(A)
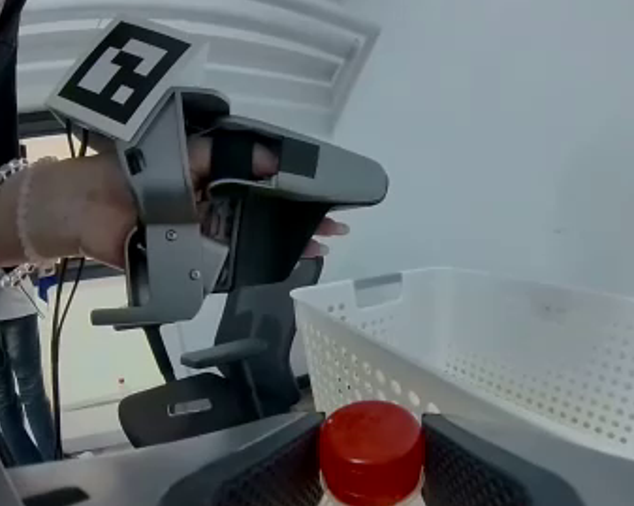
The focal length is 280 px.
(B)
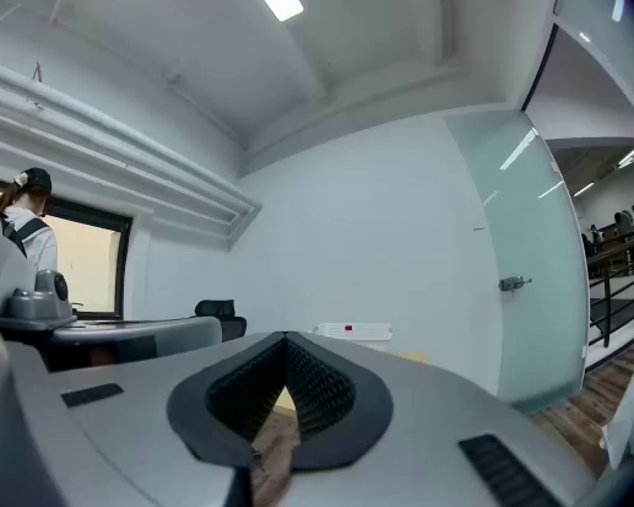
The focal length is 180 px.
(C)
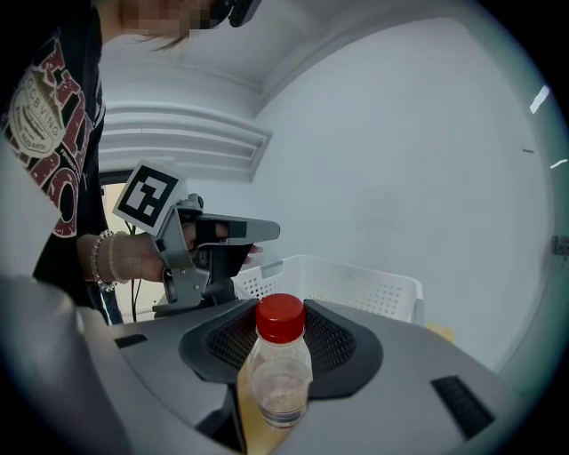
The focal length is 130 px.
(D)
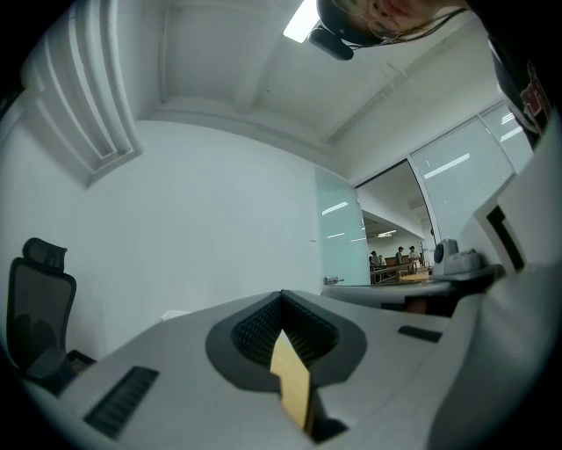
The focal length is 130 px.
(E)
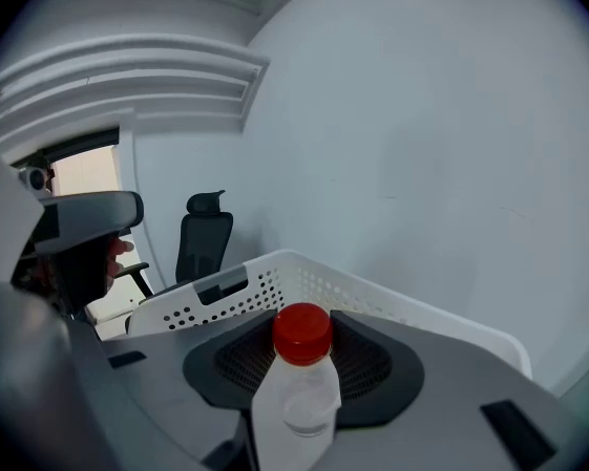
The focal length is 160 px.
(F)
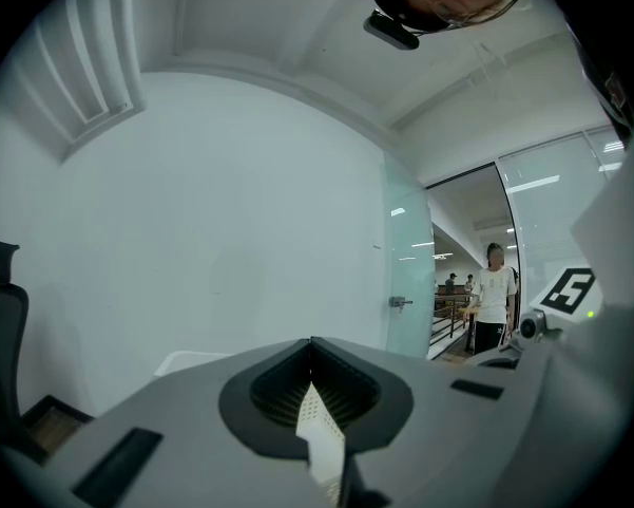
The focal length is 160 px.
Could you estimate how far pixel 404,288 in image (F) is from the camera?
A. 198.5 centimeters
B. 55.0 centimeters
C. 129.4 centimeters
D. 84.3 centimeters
C
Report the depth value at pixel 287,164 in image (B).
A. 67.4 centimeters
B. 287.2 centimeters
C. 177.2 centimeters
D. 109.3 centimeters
C
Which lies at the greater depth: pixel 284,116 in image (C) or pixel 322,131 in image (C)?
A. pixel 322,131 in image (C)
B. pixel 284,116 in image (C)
B
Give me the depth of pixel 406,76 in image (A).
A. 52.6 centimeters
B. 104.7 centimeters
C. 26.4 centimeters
B
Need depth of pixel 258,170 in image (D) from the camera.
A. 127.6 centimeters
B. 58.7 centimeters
A
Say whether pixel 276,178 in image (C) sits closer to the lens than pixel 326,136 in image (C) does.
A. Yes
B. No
B
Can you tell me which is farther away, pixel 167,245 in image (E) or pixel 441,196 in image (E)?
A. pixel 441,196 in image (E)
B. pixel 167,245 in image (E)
B
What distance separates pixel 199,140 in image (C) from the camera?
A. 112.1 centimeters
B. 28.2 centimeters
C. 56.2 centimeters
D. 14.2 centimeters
A
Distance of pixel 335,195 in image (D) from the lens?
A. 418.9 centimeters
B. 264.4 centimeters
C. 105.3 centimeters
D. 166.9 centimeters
D
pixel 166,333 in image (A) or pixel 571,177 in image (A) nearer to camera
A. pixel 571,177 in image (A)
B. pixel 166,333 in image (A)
A
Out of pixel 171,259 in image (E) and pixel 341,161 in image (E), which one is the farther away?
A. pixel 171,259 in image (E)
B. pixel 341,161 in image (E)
A
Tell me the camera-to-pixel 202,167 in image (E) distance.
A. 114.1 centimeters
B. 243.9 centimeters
A
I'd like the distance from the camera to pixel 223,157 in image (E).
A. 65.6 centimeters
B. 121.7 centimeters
B
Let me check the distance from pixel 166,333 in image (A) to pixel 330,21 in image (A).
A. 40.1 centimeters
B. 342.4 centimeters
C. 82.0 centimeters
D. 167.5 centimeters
D
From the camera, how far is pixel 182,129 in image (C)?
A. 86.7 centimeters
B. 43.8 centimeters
A
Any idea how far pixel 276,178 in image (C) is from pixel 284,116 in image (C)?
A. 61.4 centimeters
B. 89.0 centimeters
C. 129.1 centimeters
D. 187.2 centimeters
A
